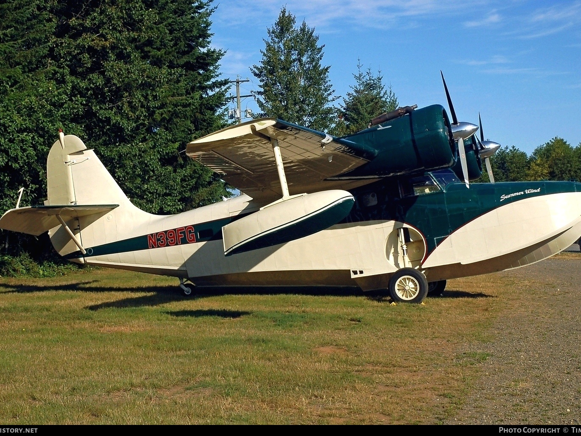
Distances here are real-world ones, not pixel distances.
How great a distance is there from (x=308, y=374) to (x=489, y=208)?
6520 mm

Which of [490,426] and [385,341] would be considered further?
[385,341]

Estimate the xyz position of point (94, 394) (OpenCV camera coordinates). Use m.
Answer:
(-2.01, 1.81, 6.01)

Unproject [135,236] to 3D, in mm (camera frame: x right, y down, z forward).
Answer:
(-3701, 440, 13969)

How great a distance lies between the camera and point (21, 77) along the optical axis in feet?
61.4

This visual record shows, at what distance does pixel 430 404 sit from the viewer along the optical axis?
5.34m

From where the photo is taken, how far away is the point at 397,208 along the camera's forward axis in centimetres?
1205

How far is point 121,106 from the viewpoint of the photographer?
22.1 meters

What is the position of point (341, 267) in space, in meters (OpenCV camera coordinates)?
(1.08, 1.06, 12.39)

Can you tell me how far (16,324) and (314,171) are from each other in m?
6.19

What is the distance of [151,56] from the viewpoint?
25781 millimetres

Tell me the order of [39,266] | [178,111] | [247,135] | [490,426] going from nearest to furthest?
[490,426]
[247,135]
[39,266]
[178,111]

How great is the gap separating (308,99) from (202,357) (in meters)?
26.0

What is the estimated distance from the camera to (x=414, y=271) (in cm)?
1167

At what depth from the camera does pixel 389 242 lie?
39.8ft

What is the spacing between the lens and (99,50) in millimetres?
22201

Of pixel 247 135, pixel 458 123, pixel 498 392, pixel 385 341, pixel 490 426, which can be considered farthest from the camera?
pixel 458 123

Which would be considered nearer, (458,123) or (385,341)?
(385,341)

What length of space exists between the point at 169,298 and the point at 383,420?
374 inches

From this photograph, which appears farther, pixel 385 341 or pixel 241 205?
pixel 241 205

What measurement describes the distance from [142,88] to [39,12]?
14.3 feet

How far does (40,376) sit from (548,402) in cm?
544

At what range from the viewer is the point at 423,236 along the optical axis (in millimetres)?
11850
